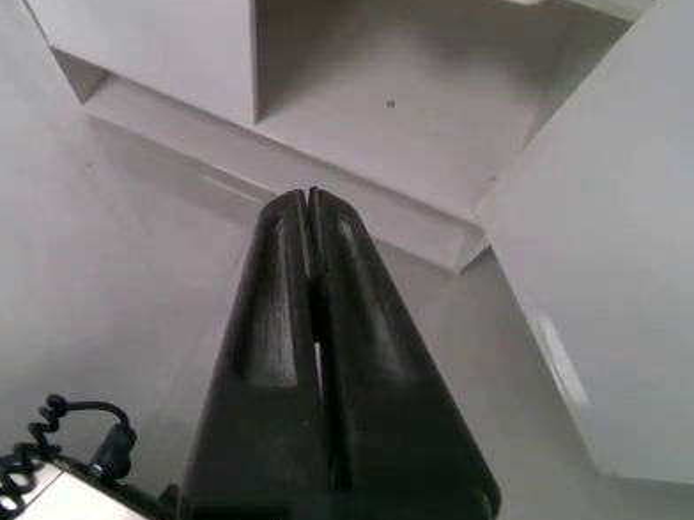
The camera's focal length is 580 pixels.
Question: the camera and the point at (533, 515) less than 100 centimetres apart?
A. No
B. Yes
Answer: B. Yes

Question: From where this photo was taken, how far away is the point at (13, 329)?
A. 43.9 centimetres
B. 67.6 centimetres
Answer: B. 67.6 centimetres

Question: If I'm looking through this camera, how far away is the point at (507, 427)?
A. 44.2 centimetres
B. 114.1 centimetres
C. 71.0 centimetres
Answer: C. 71.0 centimetres

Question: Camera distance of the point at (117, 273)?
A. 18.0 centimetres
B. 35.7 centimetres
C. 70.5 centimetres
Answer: C. 70.5 centimetres

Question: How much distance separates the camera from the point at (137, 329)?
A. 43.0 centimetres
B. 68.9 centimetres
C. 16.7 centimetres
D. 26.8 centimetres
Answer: B. 68.9 centimetres

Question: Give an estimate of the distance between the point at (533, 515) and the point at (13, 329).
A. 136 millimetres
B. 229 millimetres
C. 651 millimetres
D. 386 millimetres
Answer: C. 651 millimetres

